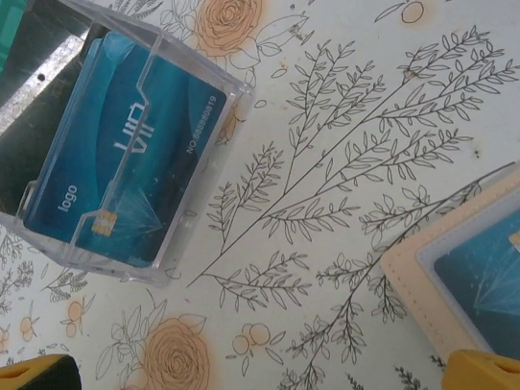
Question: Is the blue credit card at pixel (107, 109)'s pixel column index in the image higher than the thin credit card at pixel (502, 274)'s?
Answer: No

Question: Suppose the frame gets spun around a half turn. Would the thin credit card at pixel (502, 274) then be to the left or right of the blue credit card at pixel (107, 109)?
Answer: Left

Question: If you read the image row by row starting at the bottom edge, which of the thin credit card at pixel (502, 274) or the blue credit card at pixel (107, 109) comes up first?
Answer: The thin credit card

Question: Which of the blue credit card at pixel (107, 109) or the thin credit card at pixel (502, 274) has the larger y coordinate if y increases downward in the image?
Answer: The thin credit card

